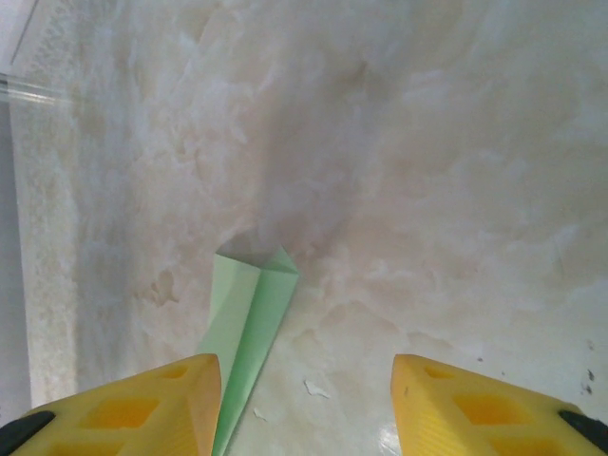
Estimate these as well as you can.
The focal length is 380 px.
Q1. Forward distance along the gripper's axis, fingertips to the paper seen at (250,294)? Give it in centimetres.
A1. Roughly 12 centimetres

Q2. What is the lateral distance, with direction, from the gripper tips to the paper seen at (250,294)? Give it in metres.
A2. Left by 0.03 metres

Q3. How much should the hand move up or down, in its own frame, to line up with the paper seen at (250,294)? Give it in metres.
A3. Down by 0.06 metres

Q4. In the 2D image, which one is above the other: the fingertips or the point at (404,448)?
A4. The fingertips

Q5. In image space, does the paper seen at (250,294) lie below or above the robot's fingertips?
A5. Above

